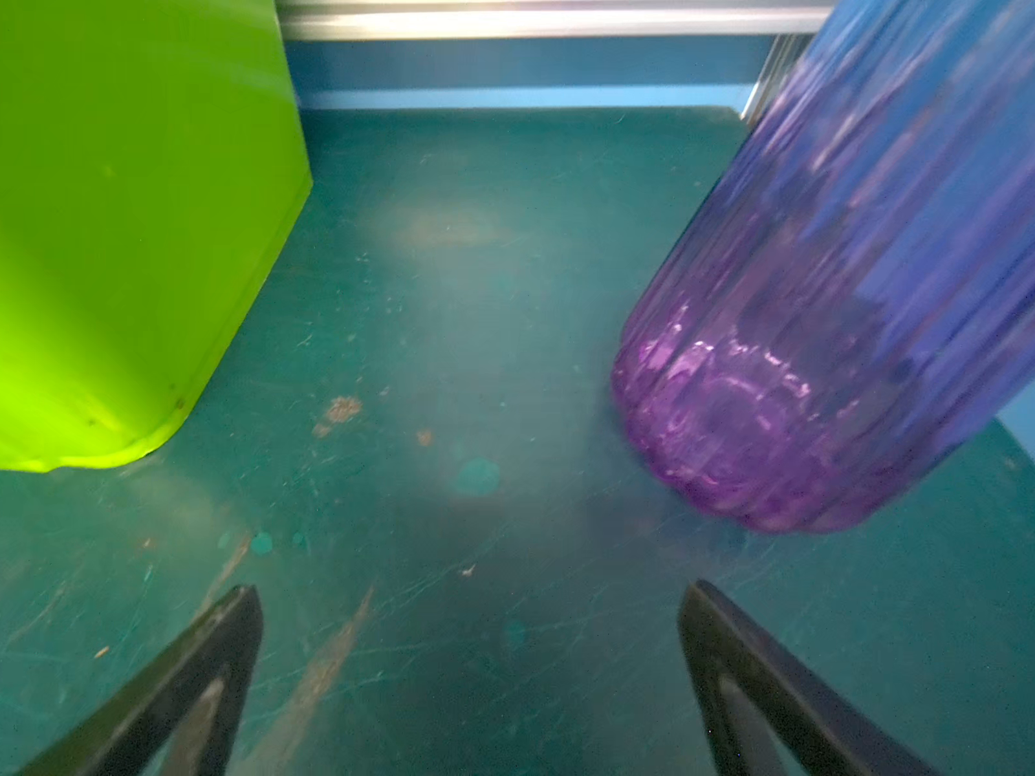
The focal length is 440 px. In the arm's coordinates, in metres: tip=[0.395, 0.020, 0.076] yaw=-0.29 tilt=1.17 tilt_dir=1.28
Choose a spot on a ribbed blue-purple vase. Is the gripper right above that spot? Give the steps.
Ribbed blue-purple vase: at (845, 302)
Spot straight below the gripper: (456, 654)
Gap right in the image ≈ 0.089 m
Gap up in the image ≈ 0.051 m
Image right, in the arm's axes = (cos(yaw), sin(yaw)) = (cos(-0.29), sin(-0.29)) = (0.958, -0.286)
Image up, in the arm's axes = (-sin(yaw), cos(yaw)) = (0.286, 0.958)
Move = gap right × image right + gap up × image up = 0.089 × (0.958, -0.286) + 0.051 × (0.286, 0.958) = (0.100, 0.023) m
Target = tip + move = (0.395, 0.020) + (0.100, 0.023) = (0.495, 0.043) m
Distance to move = √(0.100² + 0.023²) = 0.103 m
Lined up (within 0.02 m)? 0.103 ≥ 0.02, so no
